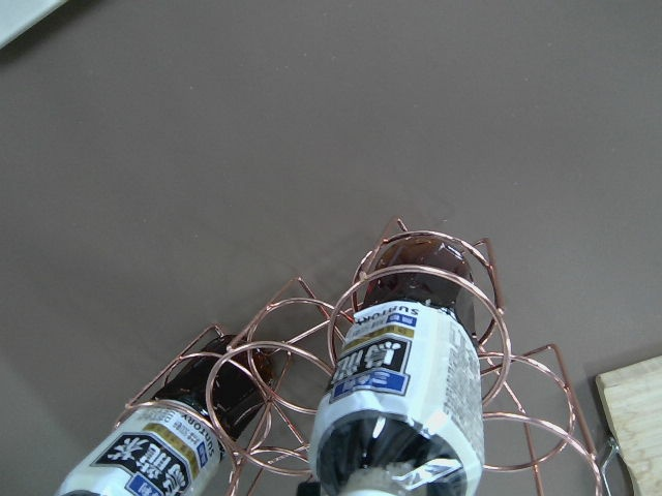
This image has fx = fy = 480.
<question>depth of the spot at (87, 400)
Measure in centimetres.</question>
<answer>It's roughly 43 centimetres from the lens.</answer>
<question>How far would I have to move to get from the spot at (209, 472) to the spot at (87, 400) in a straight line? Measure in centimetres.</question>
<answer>That's roughly 21 centimetres.</answer>
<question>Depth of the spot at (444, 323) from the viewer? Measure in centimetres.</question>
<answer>20 centimetres or so.</answer>
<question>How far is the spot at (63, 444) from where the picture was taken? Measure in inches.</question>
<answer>18 inches.</answer>
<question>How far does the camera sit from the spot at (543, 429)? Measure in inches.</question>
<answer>The depth is 16 inches.</answer>
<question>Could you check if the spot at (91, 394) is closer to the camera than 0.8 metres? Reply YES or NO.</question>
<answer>YES</answer>
